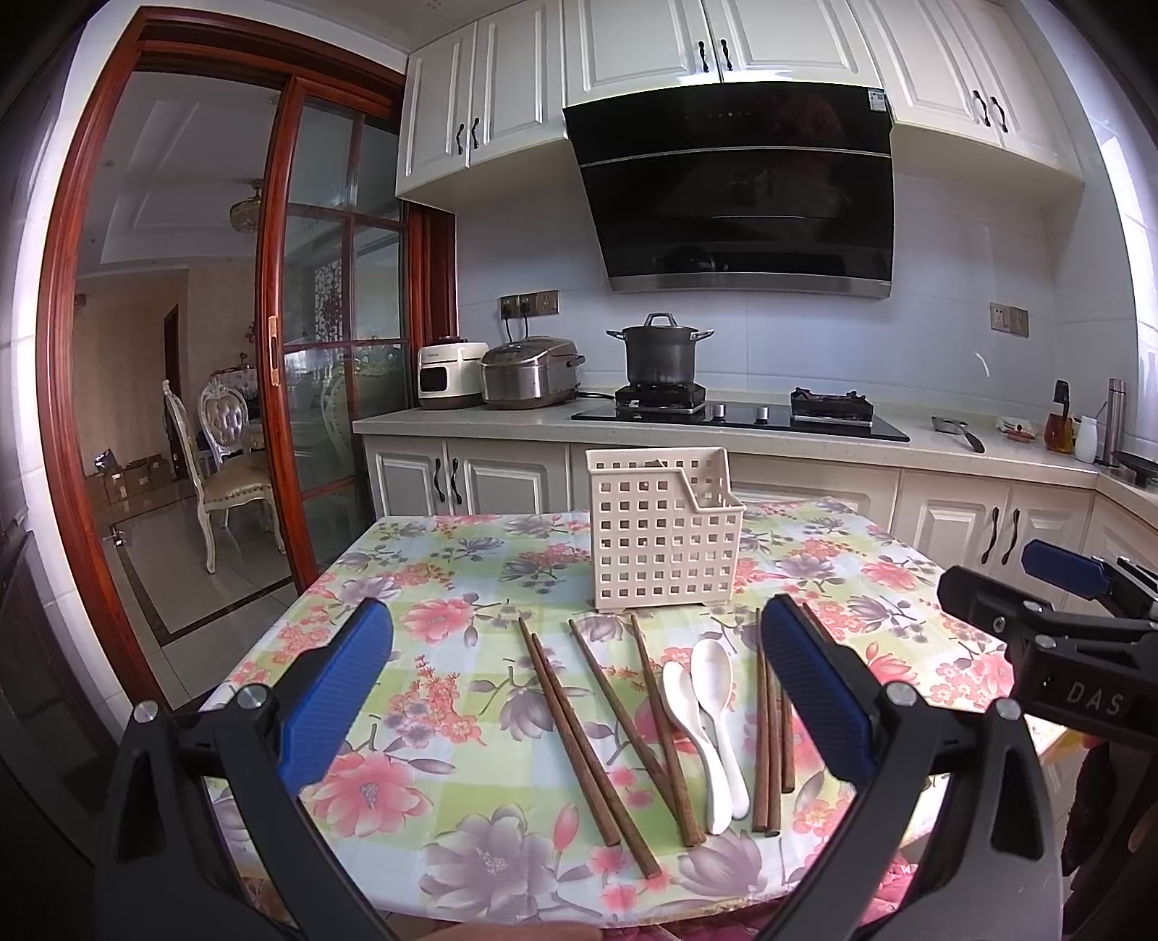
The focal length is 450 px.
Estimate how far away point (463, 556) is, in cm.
56.8
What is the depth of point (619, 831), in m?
0.196
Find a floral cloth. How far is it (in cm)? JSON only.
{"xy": [452, 808], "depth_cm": 21.1}
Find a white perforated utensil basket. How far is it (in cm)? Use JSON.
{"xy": [665, 511], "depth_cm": 40.1}
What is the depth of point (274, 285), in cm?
107.0
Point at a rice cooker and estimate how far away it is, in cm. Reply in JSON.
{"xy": [448, 367], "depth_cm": 140.9}
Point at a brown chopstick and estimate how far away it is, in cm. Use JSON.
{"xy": [693, 834], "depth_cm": 18.4}
